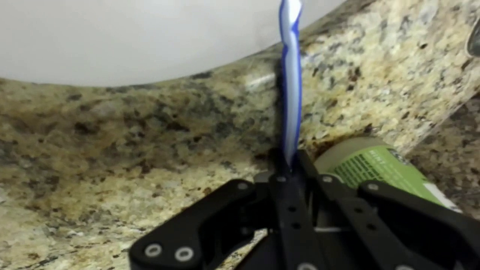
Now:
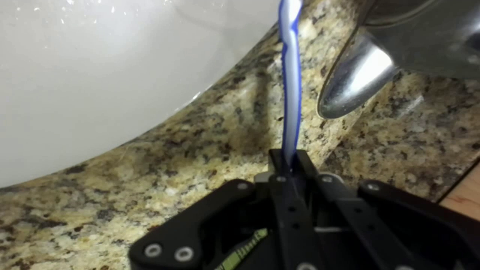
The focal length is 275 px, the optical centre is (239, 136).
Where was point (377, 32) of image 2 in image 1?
out of view
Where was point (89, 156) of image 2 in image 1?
[216, 65]
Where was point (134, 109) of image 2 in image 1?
[269, 15]
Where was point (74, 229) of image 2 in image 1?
[193, 140]
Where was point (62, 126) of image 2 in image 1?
[199, 24]
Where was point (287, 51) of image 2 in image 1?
moved
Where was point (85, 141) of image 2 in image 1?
[216, 46]
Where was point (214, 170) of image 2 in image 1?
[332, 102]
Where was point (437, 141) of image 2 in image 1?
out of view
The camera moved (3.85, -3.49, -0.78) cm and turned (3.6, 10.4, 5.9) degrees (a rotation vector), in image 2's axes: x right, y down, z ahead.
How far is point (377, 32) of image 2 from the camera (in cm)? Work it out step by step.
In image 1: out of view, so can't triangulate
Depth ≈ 15.7 cm
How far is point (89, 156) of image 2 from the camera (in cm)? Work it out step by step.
In image 1: (216, 65)
Lens distortion: small
Corrected for the turn = (216, 65) rotated by (-3.6, -10.4, -5.9) degrees = (159, 86)
Shift in x = 159 − 89 = 70 px
Pixels from centre = 159 − 239 = -80 px
Depth = (focal length × move right − pixels from centre × move ahead) ÷ shift = (275 × 3.85 − (-80) × (-0.78)) ÷ 70 = (1058.75 − 62.4) ÷ 70 = 996.35 ÷ 70 = 14.2 cm
